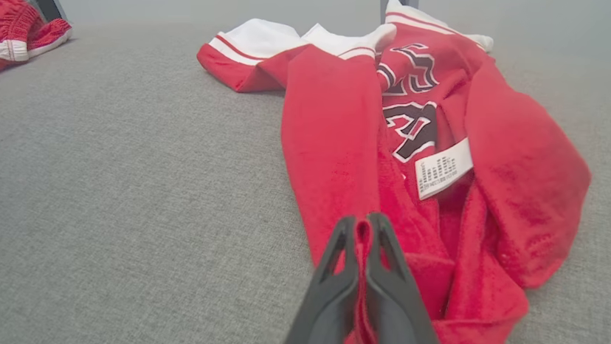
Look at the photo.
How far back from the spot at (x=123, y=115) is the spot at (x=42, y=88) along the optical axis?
6.4 cm.
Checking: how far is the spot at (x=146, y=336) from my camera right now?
15.9 cm.
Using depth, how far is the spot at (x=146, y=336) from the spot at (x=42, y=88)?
29.2 cm.
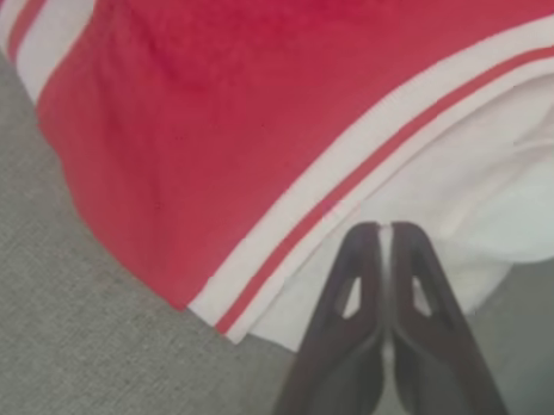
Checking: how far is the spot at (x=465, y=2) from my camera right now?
15.7 cm.
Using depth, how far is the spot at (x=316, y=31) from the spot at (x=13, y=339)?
11.5 cm.
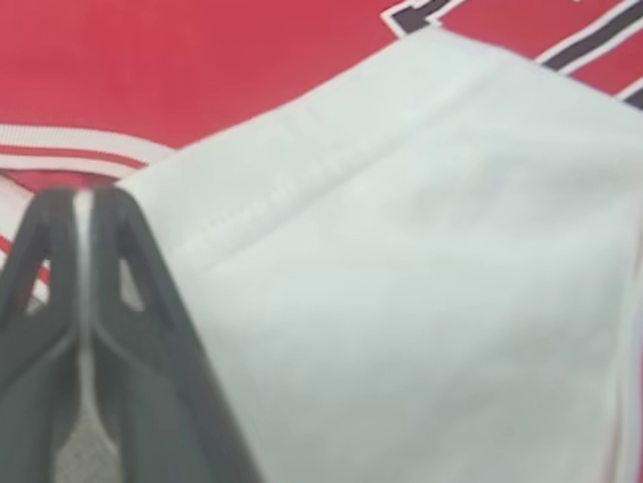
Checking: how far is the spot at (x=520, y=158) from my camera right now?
14.7 cm.
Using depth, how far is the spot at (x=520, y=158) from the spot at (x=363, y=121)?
2.6 cm.
